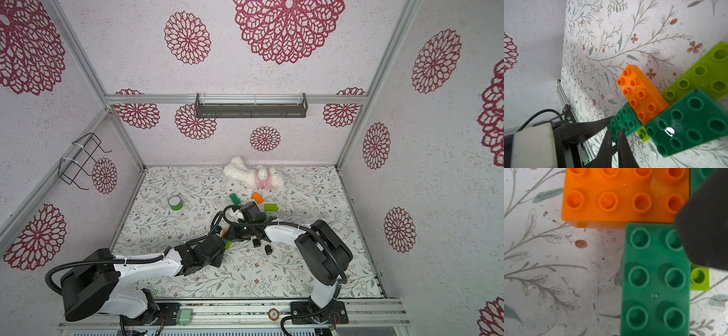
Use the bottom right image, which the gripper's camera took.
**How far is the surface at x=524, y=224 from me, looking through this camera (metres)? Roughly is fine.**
The depth is 0.14 m.

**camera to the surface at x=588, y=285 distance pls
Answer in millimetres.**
It's roughly 125 mm from the lens.

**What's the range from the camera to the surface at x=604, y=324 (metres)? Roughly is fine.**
It's roughly 0.12 m from the lens.

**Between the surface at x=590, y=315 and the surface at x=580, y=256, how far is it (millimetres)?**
35 mm

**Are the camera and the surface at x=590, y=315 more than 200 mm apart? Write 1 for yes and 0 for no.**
0

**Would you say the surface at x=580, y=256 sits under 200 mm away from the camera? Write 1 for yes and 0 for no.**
1

